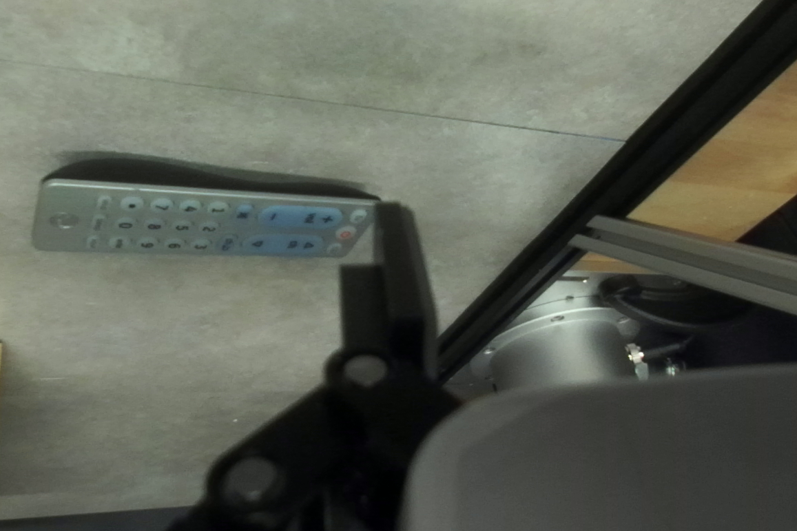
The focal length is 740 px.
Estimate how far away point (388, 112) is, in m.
0.322
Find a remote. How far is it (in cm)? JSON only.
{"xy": [121, 205], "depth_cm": 30.3}
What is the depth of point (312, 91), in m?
0.304
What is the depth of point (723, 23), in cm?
31.0
